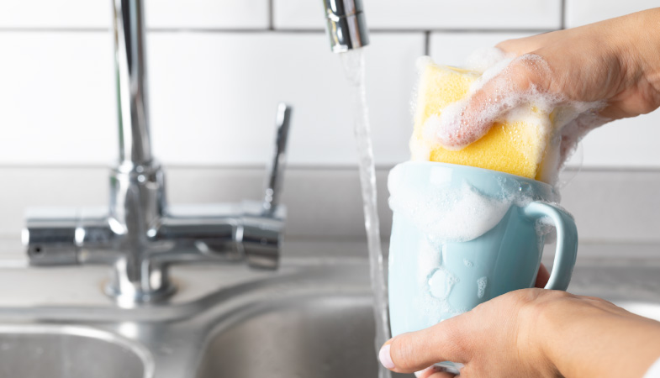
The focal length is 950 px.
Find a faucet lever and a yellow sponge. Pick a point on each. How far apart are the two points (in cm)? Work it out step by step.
Faucet lever: pixel (277, 160), depth ≈ 78.7 cm
Yellow sponge: pixel (493, 145), depth ≈ 53.3 cm
Gap in the image plane ≈ 13.6 cm
Depth gap = 78.7 - 53.3 = 25.4 cm
Distance = sqrt(gap in the image plane^2 + depth gap^2) = sqrt(13.6^2 + 25.4^2) = 28.8 cm
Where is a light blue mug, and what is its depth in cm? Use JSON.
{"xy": [467, 239], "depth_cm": 53.6}
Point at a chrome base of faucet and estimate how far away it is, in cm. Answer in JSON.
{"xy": [151, 236], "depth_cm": 76.0}
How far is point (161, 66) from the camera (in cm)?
86.2
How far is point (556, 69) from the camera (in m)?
0.559
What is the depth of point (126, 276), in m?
0.778
